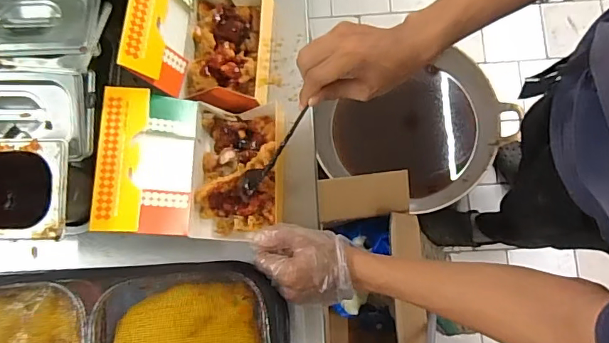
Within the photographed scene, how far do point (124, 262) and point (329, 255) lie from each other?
400 mm

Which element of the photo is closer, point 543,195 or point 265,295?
point 265,295

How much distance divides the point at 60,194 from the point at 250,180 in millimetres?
208

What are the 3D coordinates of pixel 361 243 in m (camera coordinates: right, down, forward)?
(0.170, 0.213, 1.382)

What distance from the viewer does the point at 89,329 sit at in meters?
0.56

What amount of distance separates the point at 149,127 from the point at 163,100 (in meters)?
0.04

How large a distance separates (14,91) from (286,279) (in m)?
0.40

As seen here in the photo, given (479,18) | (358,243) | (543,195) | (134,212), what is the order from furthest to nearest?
1. (358,243)
2. (543,195)
3. (134,212)
4. (479,18)

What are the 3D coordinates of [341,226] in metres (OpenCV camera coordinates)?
(0.111, 0.165, 1.389)

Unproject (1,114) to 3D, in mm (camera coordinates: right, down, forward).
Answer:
(-370, -70, 597)

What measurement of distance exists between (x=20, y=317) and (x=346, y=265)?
0.41 metres

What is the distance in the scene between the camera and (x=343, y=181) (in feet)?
4.03

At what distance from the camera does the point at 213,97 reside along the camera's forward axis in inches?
25.25

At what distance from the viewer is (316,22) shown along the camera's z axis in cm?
166.3

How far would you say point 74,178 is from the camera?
60.9 centimetres

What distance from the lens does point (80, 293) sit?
59.5 centimetres

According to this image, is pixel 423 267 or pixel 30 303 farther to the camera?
pixel 30 303

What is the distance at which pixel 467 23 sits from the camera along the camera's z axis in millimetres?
467

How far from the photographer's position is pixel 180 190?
0.59 meters

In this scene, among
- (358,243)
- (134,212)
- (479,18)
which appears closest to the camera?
(479,18)

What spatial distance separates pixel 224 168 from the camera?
65.7 cm

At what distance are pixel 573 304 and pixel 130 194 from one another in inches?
18.69

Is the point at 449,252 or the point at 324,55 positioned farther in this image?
the point at 449,252
